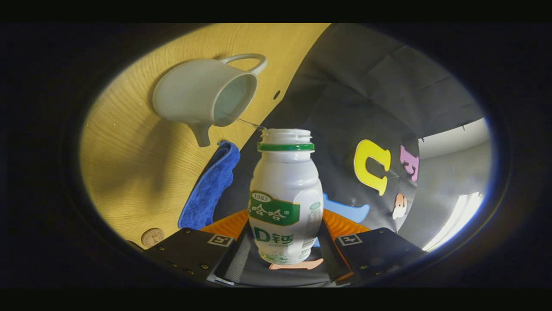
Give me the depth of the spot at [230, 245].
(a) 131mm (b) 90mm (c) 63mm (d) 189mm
c
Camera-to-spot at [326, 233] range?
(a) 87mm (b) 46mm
a
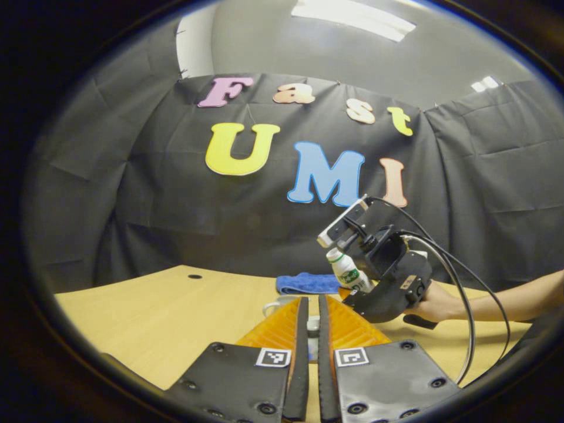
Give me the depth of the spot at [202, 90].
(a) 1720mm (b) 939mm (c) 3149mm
b
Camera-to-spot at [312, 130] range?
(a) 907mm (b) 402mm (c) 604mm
a
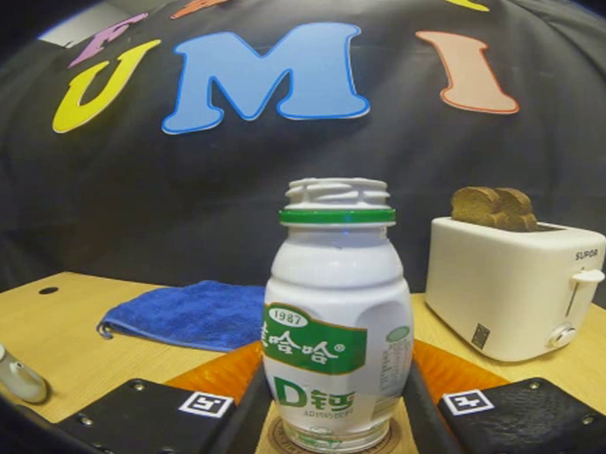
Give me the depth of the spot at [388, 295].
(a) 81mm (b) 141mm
a
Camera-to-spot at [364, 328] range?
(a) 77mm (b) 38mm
a
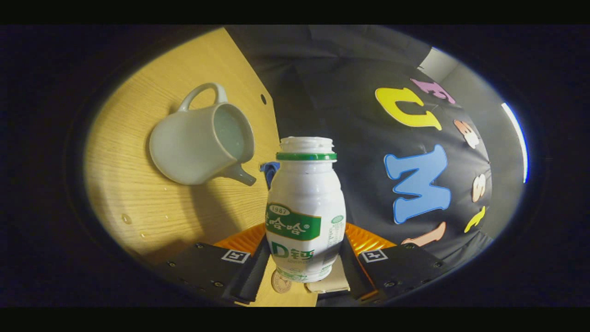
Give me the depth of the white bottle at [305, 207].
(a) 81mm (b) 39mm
a
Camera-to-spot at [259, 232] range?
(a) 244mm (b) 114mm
b
